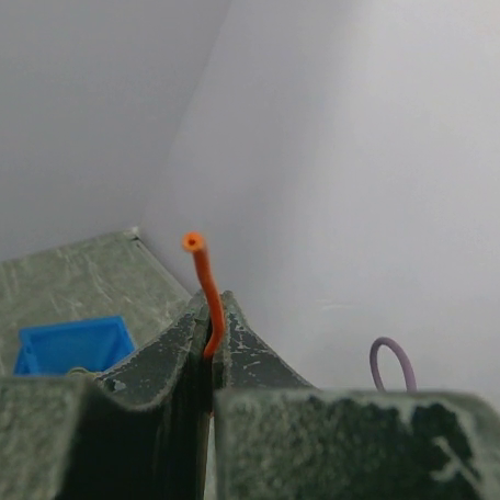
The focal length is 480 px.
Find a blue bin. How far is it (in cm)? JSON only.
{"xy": [90, 343], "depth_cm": 73.7}
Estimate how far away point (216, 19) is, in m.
0.84
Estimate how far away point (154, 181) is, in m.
1.04
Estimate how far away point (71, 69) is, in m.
0.70
